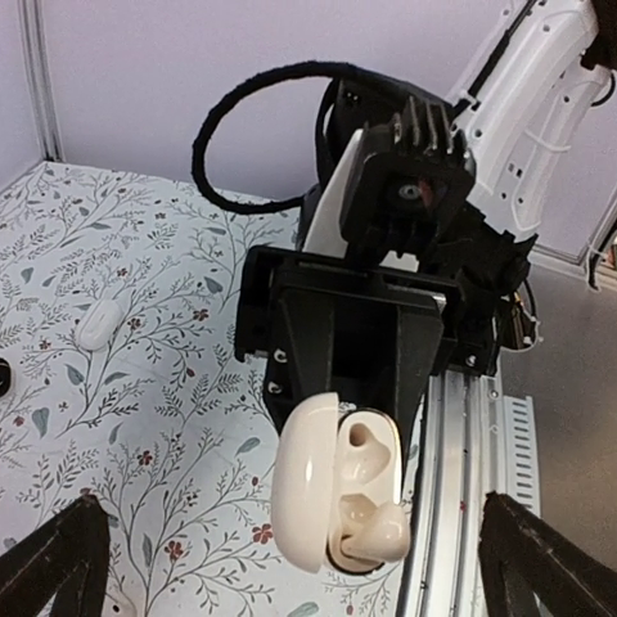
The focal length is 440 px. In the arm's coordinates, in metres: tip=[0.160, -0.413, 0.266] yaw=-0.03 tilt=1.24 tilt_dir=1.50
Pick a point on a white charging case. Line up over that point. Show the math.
White charging case: pixel (312, 501)
Where the gripper would land: (289, 535)
Gap right in the picture ≈ 0.005 m
Gap up in the picture ≈ 0.008 m
Picture right, in the arm's axes = (cos(yaw), sin(yaw)) = (cos(-0.03), sin(-0.03)) = (1.000, -0.030)
Picture up, in the arm's axes = (-sin(yaw), cos(yaw)) = (0.030, 1.000)
Move = gap right × picture right + gap up × picture up = 0.005 × (1.000, -0.030) + 0.008 × (0.030, 1.000) = (0.005, 0.008) m
Goal = tip + move = (0.160, -0.413) + (0.005, 0.008) = (0.165, -0.405) m
Length of the move = √(0.005² + 0.008²) = 0.009 m
Already lined up (within 0.02 m)? 0.009 < 0.02, so yes
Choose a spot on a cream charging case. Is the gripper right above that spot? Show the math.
Cream charging case: pixel (100, 320)
Where the gripper would land: (289, 535)
Gap right in the picture ≈ -0.177 m
Gap up in the picture ≈ 0.266 m
Picture right, in the arm's axes = (cos(yaw), sin(yaw)) = (cos(-0.03), sin(-0.03)) = (1.000, -0.030)
Picture up, in the arm's axes = (-sin(yaw), cos(yaw)) = (0.030, 1.000)
Move = gap right × picture right + gap up × picture up = -0.177 × (1.000, -0.030) + 0.266 × (0.030, 1.000) = (-0.169, 0.271) m
Goal = tip + move = (0.160, -0.413) + (-0.169, 0.271) = (-0.009, -0.142) m
Length of the move = √((-0.169)² + 0.271²) = 0.319 m
Lined up (within 0.02 m)? 0.319 ≥ 0.02, so no
